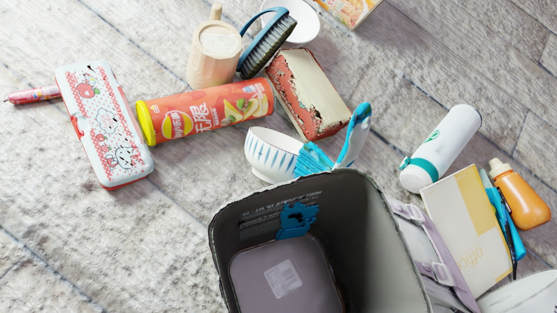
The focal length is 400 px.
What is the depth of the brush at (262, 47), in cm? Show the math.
Opposite edges: (288, 10), (236, 71)
True span parallel to the image plane: about 14.2 cm
Span in pixels = sqrt((288 - 236)^2 + (71 - 10)^2) = 80 px
Depth = focal length * true span / span in pixels = 400 * 14.2 / 80 = 71.0 cm
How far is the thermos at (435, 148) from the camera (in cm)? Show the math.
Opposite edges: (477, 110), (404, 187)
True span parallel to the image plane: about 20.2 cm
Span in pixels = sqrt((477 - 404)^2 + (187 - 110)^2) = 106 px
Depth = focal length * true span / span in pixels = 400 * 20.2 / 106 = 76.2 cm
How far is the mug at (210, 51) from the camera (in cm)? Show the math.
Opposite edges: (217, 2), (200, 89)
True span parallel to the image plane: about 15.1 cm
Span in pixels = sqrt((217 - 200)^2 + (89 - 2)^2) = 89 px
Depth = focal length * true span / span in pixels = 400 * 15.1 / 89 = 67.9 cm
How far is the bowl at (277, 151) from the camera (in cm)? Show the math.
Opposite edges: (244, 146), (297, 161)
True span parallel to the image plane: about 8.8 cm
Span in pixels = sqrt((297 - 244)^2 + (161 - 146)^2) = 55 px
Depth = focal length * true span / span in pixels = 400 * 8.8 / 55 = 64.0 cm
